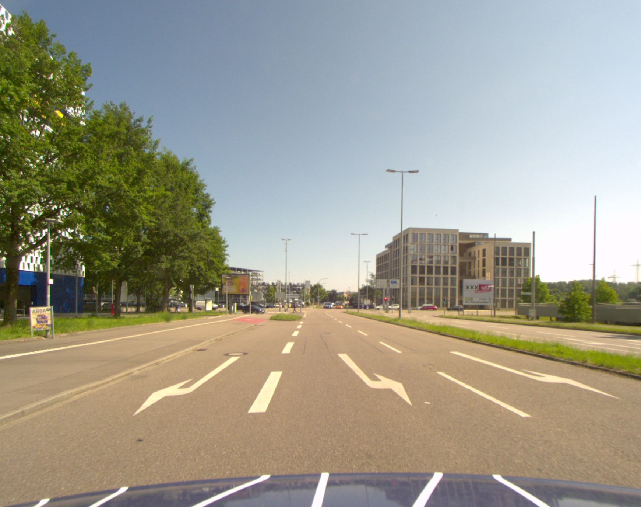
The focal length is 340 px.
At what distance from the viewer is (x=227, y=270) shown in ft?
167

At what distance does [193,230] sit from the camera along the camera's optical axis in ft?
105

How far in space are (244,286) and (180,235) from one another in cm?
1586

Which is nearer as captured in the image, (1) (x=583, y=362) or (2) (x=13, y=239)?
(1) (x=583, y=362)

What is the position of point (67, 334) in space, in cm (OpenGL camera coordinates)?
(-1082, -353, -1418)

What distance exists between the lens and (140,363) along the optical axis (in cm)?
921

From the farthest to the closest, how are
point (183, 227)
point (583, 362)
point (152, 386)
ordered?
point (183, 227)
point (583, 362)
point (152, 386)

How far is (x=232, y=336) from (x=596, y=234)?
31.9 metres

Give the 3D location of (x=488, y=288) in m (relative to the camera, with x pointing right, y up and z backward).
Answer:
(28.22, -6.05, -55.31)

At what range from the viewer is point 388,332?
1810 centimetres

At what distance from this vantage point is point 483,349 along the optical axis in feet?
36.9

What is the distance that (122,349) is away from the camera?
37.3ft

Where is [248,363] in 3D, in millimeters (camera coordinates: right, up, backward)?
(-2052, -3171, -9318)

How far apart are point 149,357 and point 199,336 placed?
662 centimetres

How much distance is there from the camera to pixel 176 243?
107 ft

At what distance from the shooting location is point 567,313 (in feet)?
108

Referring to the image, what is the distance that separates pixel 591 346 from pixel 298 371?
13.0m

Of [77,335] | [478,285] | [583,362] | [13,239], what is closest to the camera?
[583,362]

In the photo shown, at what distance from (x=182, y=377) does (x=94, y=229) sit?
1300cm

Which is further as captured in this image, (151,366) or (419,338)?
(419,338)

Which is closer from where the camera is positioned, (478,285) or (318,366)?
(318,366)

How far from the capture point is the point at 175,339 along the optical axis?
1508 cm

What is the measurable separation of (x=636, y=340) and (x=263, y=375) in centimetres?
1990
